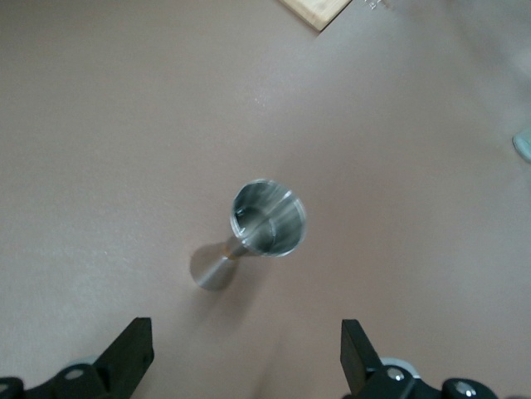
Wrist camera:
Operator: In which lateral direction, left or right, does the jigger at 268,215 sit relative to the gripper?
Robot: right
Operator: How much approach distance remains between the fingertips and the jigger at 268,215, in inches?
Robot: 2.4
